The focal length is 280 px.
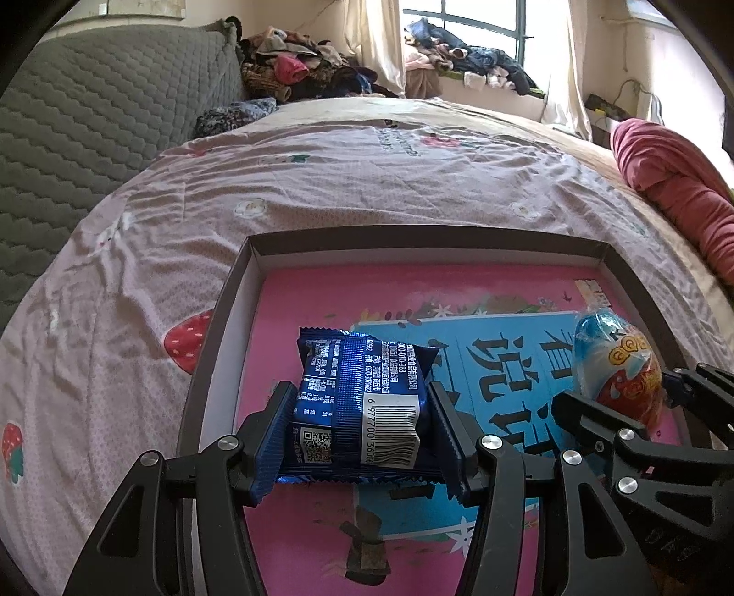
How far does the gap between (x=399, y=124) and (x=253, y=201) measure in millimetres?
405

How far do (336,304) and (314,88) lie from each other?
1.52 meters

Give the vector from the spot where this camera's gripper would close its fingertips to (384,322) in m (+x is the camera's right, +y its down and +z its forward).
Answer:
(0.013, -0.030, 0.033)

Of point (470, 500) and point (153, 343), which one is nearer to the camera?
point (470, 500)

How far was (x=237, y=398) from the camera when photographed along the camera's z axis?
131mm

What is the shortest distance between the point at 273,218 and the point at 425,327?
0.538 ft

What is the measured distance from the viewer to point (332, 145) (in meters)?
0.37

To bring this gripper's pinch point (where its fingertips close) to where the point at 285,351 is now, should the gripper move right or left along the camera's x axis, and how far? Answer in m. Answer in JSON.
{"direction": "left", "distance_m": 0.042}

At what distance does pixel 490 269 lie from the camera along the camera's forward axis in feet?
0.63

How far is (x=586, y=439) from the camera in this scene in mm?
84

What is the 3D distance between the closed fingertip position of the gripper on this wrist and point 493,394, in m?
0.07

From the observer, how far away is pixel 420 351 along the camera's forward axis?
0.13m

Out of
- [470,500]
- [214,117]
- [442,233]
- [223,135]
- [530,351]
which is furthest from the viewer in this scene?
[214,117]

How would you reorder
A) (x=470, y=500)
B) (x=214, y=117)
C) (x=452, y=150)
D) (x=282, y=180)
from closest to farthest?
(x=470, y=500) → (x=282, y=180) → (x=452, y=150) → (x=214, y=117)

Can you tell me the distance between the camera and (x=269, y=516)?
0.10 m

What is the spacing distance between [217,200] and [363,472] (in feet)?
0.98

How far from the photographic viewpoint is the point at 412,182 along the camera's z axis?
0.890 ft

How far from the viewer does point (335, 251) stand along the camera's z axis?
0.612 ft

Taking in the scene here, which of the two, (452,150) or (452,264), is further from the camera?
(452,150)

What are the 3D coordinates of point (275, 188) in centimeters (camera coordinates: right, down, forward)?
(-9.2, -13.3, 26.8)

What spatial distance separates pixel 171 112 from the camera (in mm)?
542

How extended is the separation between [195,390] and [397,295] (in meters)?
0.13

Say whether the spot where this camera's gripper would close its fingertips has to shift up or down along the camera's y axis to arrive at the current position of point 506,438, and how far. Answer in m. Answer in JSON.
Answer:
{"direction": "down", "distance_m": 0.025}

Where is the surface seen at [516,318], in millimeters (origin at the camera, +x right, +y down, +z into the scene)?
(99, 3, 163)

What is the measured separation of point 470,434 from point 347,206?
0.22 m

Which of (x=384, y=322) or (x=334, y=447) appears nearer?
(x=334, y=447)

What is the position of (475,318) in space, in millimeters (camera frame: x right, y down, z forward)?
(68, 3, 163)
